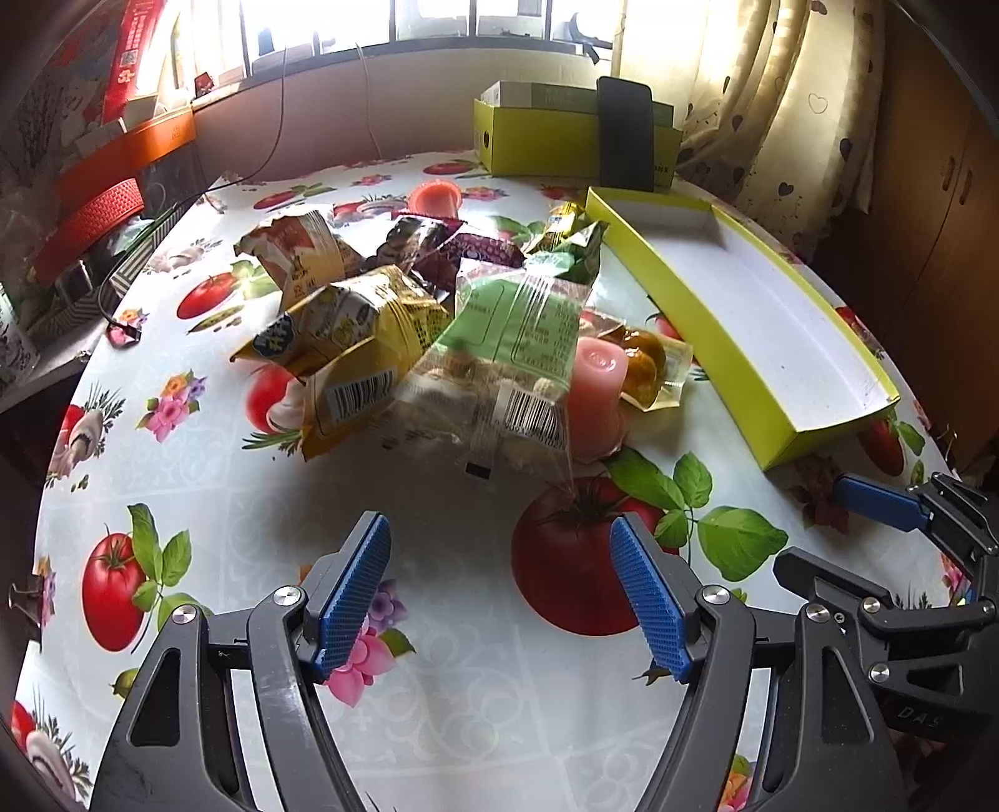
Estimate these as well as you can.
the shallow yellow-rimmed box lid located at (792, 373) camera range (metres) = 0.20
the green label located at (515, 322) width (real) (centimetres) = 4
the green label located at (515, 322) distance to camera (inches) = 5
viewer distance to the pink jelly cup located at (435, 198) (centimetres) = 28
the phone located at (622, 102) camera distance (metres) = 0.33
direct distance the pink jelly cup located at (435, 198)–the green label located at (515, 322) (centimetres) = 21
